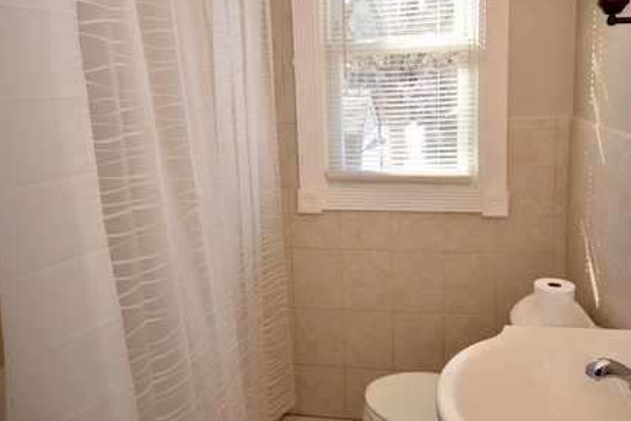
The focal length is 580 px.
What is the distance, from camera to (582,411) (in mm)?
1190

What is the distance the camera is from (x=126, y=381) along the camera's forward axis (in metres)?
1.11

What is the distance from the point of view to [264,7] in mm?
2101

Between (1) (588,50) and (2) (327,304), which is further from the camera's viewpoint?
(2) (327,304)

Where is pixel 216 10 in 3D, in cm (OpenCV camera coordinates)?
(-29, -59, 168)

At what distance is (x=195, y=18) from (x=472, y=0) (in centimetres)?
109

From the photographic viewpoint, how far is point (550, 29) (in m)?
2.03

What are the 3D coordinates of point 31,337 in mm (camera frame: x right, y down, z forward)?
(-477, 212, 994)

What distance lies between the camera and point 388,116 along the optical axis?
2232 millimetres

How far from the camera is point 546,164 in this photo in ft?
7.00

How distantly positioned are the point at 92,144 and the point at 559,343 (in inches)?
42.7

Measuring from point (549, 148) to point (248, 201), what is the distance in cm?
113

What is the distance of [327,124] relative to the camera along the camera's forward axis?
7.49ft

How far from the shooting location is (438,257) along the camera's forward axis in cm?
230

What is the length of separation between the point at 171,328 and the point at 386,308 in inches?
48.6

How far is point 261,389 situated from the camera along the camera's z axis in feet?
7.38

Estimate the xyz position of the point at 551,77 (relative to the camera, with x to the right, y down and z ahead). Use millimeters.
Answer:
(868, -487, 2066)

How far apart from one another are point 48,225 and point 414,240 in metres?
1.58

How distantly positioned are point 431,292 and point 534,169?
63 centimetres

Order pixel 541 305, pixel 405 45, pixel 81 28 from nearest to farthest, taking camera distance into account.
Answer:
pixel 81 28, pixel 541 305, pixel 405 45

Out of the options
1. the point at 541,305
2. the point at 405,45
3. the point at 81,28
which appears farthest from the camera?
the point at 405,45

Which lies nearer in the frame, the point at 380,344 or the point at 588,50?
the point at 588,50
